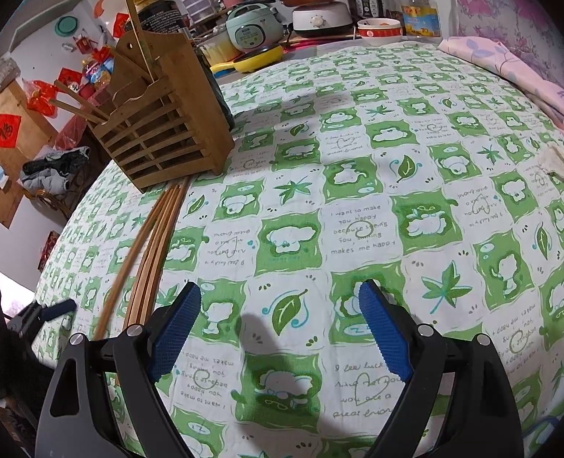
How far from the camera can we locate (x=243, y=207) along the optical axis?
18.3cm

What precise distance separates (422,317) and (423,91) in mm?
272

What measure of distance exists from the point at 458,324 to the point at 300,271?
0.325 ft

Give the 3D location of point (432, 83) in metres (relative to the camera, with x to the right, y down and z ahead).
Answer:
(0.215, -0.205, 0.218)

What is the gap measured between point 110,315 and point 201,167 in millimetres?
182

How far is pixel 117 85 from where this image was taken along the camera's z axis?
189 millimetres

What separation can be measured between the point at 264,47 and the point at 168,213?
620 mm

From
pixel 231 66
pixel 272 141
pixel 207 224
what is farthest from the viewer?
pixel 231 66

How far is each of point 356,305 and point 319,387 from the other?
48 mm

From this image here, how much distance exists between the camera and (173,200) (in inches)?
8.79

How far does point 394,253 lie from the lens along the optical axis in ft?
0.395

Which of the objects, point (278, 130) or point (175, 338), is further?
point (278, 130)

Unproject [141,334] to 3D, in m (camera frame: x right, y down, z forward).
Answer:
(-0.053, 0.040, 0.067)

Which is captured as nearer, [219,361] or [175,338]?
[175,338]

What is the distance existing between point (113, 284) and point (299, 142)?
0.794 ft

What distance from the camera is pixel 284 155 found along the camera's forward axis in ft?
0.684

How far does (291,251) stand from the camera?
0.476 feet

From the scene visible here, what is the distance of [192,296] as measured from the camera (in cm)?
10.8

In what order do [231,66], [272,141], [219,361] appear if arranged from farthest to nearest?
[231,66], [272,141], [219,361]

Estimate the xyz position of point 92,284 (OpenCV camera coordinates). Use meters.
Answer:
(-0.227, 0.068, 0.195)

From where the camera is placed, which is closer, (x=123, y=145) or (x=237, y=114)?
(x=123, y=145)

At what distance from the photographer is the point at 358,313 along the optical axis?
11.0 centimetres

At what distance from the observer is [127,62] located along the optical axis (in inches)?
6.52
